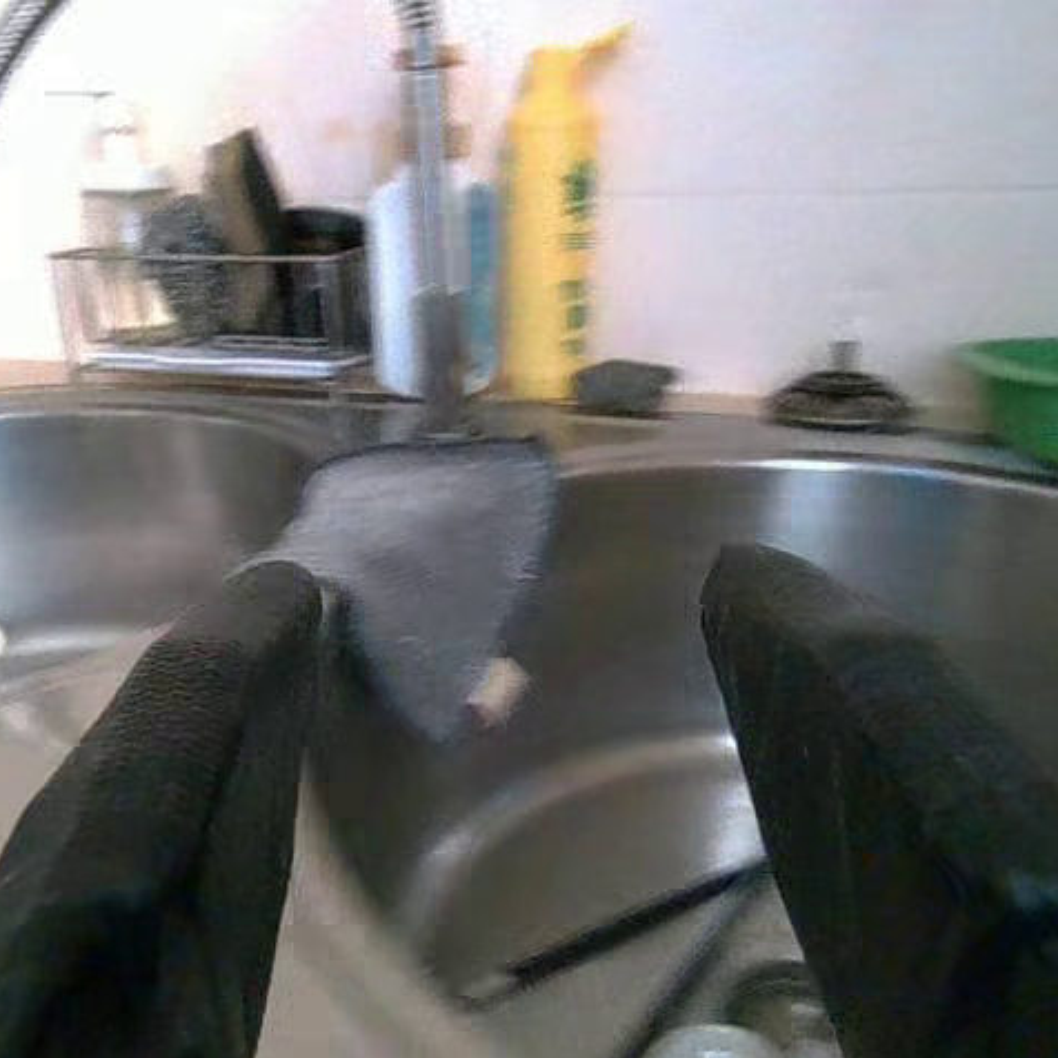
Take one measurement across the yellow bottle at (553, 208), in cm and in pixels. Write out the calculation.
True size ~ 5.4 cm
Edge pixels: (498, 202), (595, 214)
Size in pixels = sqrt((595 - 498)**2 + (214 - 202)**2) = 98 px
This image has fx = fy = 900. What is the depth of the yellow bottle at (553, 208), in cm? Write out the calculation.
Depth = focal length * true size / size in pixels = 900 * 5.4 / 98 = 49.6 cm
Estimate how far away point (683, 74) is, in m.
0.47
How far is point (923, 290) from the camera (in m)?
0.47
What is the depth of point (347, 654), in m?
0.32
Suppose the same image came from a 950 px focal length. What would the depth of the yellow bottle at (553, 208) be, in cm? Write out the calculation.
Depth = focal length * true size / size in pixels = 950 * 5.4 / 98 = 52.3 cm
